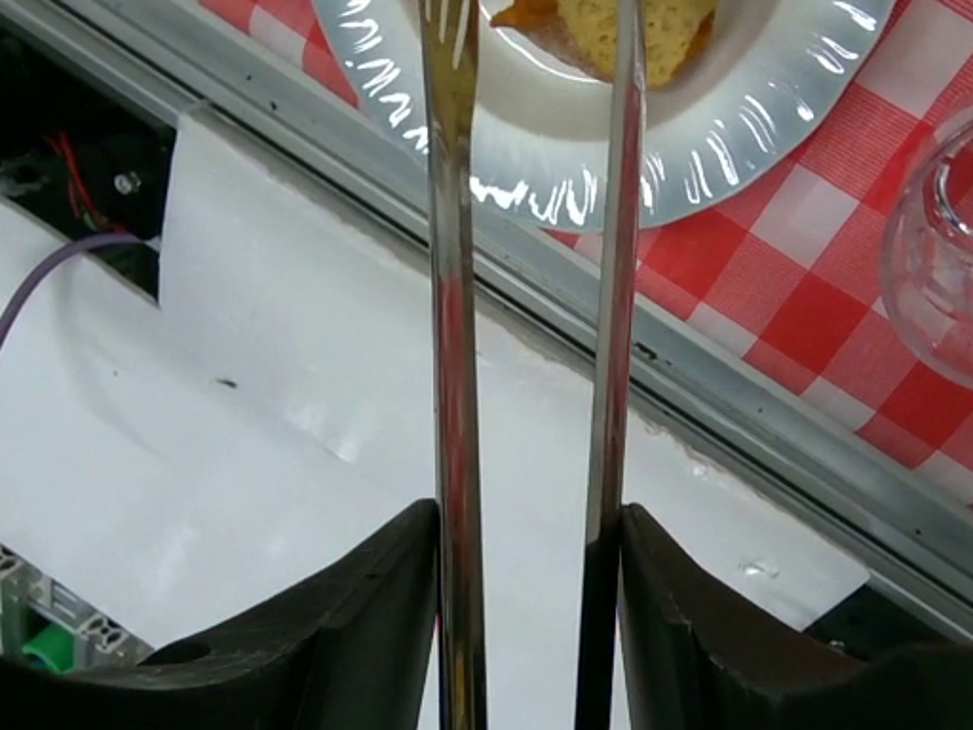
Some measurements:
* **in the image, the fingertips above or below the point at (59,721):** Above.
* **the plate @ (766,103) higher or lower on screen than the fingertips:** Higher.
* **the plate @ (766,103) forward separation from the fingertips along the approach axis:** 16 centimetres.
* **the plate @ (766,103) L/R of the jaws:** Right.
